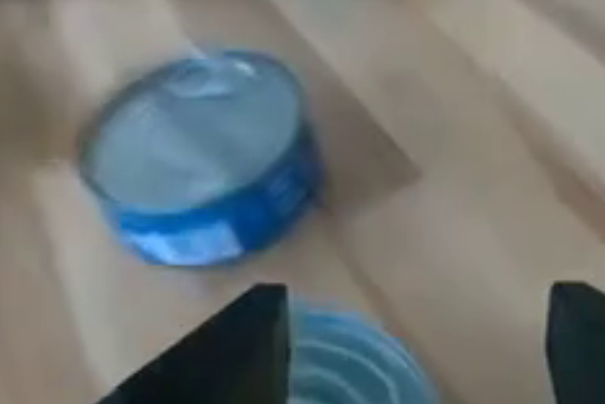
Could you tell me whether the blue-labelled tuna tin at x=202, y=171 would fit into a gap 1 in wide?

No

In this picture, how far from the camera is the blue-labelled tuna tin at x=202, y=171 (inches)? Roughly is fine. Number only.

11

